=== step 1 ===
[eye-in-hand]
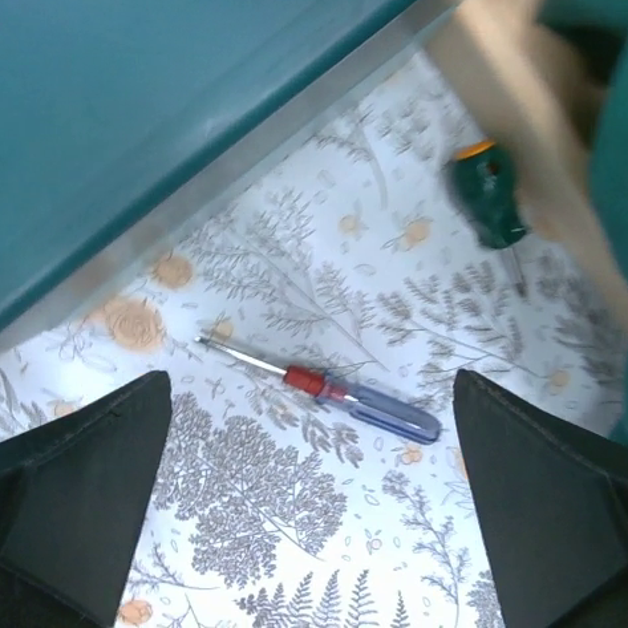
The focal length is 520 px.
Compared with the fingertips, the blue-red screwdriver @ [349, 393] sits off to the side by 21 mm right.
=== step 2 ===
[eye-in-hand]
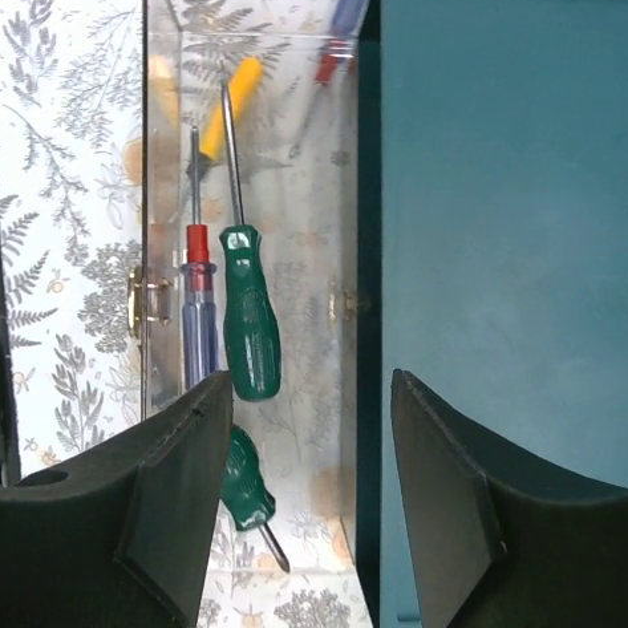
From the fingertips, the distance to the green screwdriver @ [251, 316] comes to 142 mm.
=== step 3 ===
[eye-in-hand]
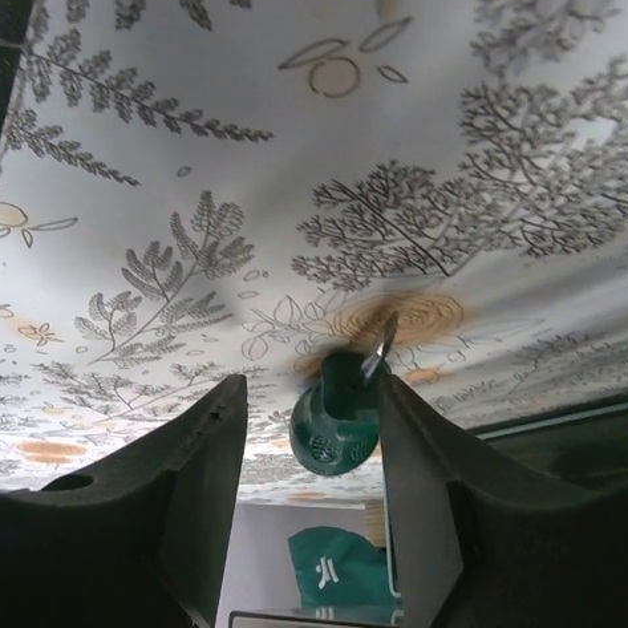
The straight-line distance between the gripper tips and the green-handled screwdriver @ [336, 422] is 27 mm.
